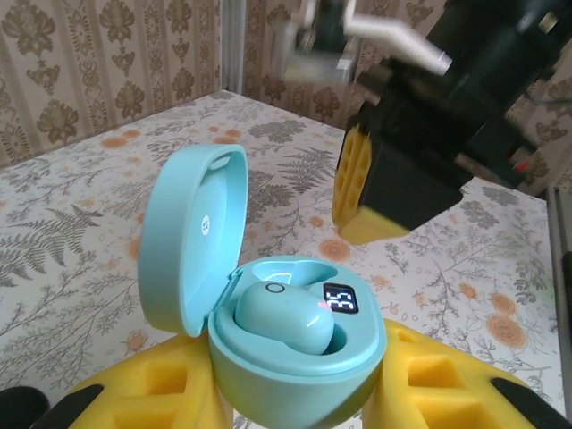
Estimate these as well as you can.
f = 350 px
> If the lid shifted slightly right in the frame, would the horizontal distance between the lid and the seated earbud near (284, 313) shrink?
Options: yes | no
yes
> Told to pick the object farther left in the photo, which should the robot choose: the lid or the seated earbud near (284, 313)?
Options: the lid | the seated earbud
the lid
